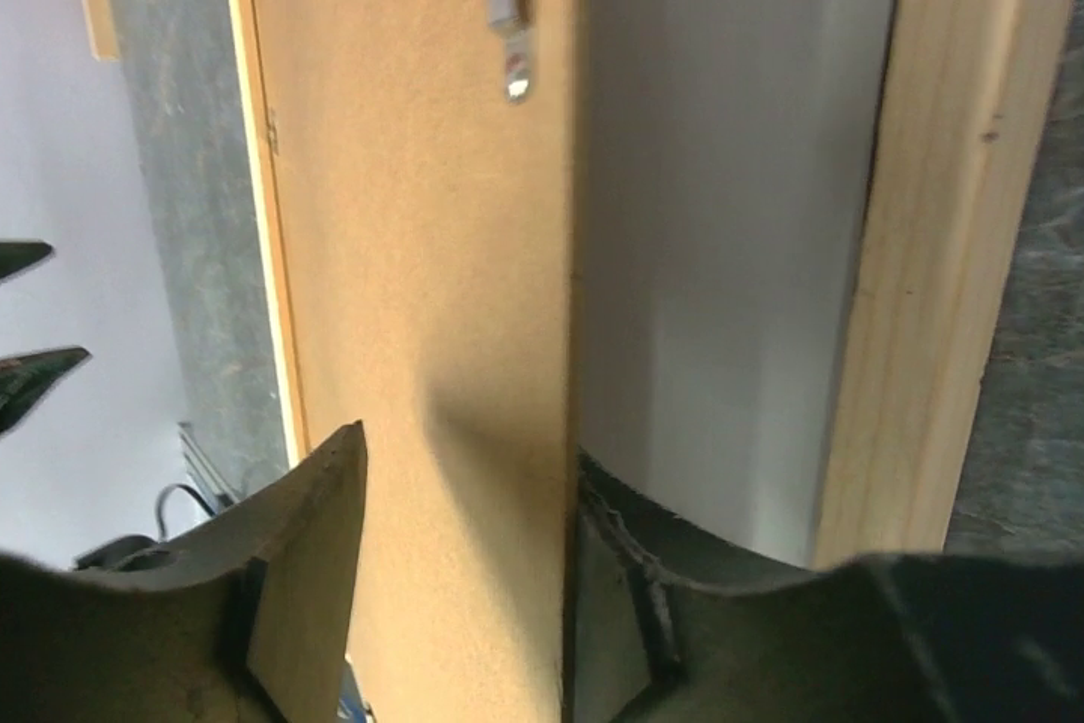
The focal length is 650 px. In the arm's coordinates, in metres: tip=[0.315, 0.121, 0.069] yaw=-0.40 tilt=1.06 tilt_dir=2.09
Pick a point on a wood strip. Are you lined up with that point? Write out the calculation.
Wood strip: pixel (976, 48)
Where the gripper would land if it went straight down: (450, 436)
Gap right in the image ~ 0.067 m
Gap up in the image ~ 0.078 m
Image right, in the arm's axes = (cos(yaw), sin(yaw)) = (cos(-0.40), sin(-0.40)) = (0.921, -0.389)
Image up, in the arm's axes = (-sin(yaw), cos(yaw)) = (0.389, 0.921)
Move = gap right * image right + gap up * image up = 0.067 * (0.921, -0.389) + 0.078 * (0.389, 0.921) = (0.092, 0.046) m
Goal = tip + move = (0.315, 0.121) + (0.092, 0.046) = (0.407, 0.167) m
Length of the move = sqrt(0.092**2 + 0.046**2) = 0.103 m
Lined up (within 0.02 m)? 0.103 >= 0.02, so no
